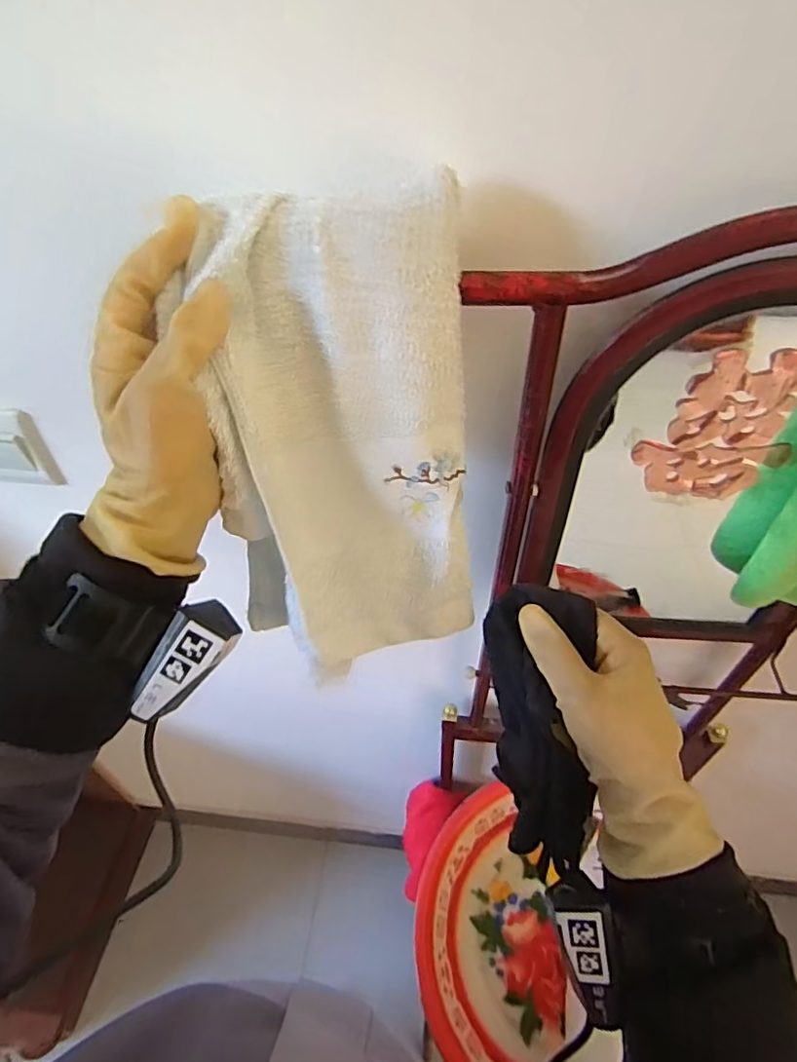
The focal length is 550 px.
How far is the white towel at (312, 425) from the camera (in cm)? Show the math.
Endpoints: (303, 196), (322, 681)
True size ≈ 28.1 cm
Apparent size = √((322 − 303)² + (681 − 196)²) = 485 px
Depth = focal length × true size ÷ apparent size = 550 × 28.1 ÷ 485 = 31.9 cm
